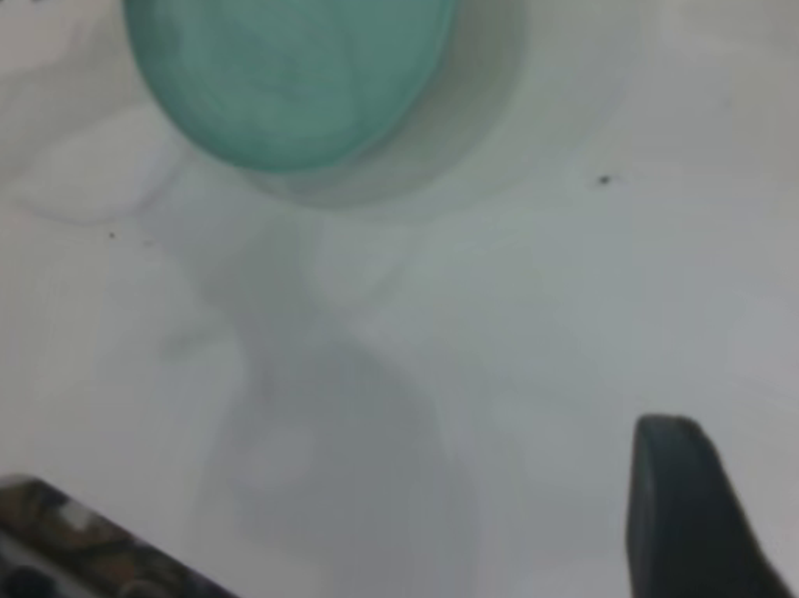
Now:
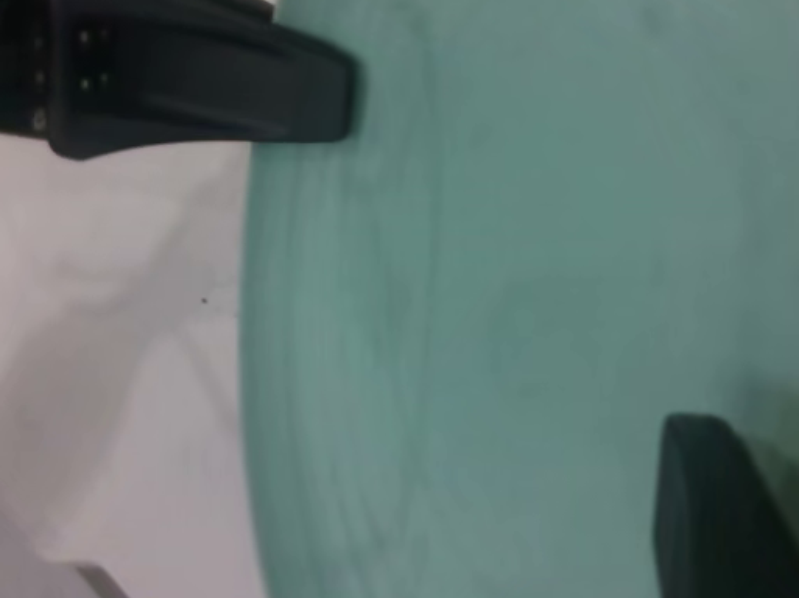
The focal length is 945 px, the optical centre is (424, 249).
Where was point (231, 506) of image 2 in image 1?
[159, 401]
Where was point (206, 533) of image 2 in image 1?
[136, 427]
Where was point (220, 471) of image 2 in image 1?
[144, 374]
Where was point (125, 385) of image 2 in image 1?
[26, 318]
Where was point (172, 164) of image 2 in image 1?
[50, 120]
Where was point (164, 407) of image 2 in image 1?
[74, 330]
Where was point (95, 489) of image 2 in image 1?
[7, 411]
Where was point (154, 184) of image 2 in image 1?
[32, 139]
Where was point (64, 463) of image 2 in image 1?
out of view
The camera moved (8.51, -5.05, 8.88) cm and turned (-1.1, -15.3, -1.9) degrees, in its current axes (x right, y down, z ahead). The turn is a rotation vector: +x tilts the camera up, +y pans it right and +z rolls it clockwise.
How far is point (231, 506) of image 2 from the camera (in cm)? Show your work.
Same point in image 1: (159, 401)
Lens distortion: small
With the camera's turn undone = (159, 401) rotated by (1.1, 15.3, 1.9) degrees = (414, 373)
Parallax in x = 414 - 231 = 183 px
Pixels from centre = 414 - 424 = -10 px
Depth = (focal length · move right - pixels from centre · move ahead) / parallax = (945 · 8.51 - (-10) · 8.88) / 183 = (8041.95 - (-88.8)) / 183 = 8130.75 / 183 = 44.4 cm
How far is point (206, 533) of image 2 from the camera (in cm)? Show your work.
Same point in image 1: (136, 427)
Lens distortion: small
With the camera's turn undone = (136, 427) rotated by (1.1, 15.3, 1.9) degrees = (392, 396)
Parallax in x = 392 - 206 = 186 px
Pixels from centre = 392 - 424 = -32 px
Depth = (focal length · move right - pixels from centre · move ahead) / parallax = (945 · 8.51 - (-32) · 8.88) / 186 = (8041.95 - (-284.16)) / 186 = 8326.11 / 186 = 44.8 cm
